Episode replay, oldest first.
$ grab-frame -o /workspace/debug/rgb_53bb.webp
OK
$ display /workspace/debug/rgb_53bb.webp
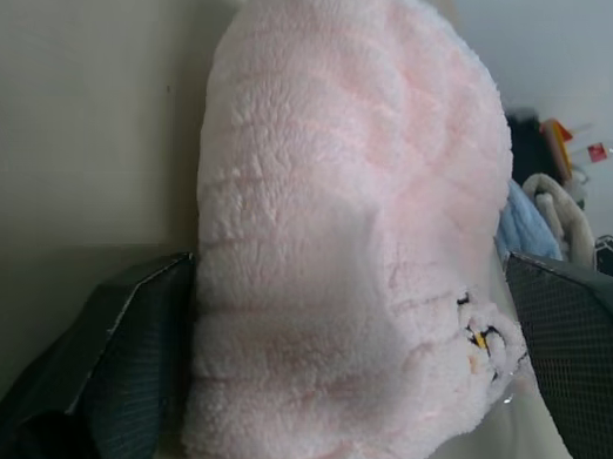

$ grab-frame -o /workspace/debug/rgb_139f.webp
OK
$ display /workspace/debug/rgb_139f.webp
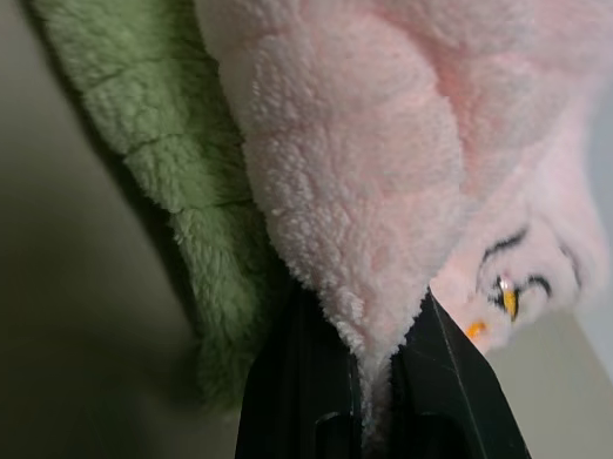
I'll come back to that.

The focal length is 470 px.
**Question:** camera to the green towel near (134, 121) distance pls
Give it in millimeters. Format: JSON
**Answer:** {"result_mm": 74}

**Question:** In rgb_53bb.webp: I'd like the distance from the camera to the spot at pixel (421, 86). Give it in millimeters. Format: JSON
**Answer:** {"result_mm": 124}

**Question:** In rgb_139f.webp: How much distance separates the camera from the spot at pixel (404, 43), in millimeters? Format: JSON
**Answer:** {"result_mm": 60}

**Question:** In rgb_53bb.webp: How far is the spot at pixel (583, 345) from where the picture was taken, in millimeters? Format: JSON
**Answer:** {"result_mm": 73}

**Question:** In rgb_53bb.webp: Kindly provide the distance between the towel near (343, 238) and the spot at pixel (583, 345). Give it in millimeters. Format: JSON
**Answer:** {"result_mm": 43}

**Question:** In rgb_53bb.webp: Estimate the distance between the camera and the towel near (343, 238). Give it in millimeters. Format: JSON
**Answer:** {"result_mm": 86}

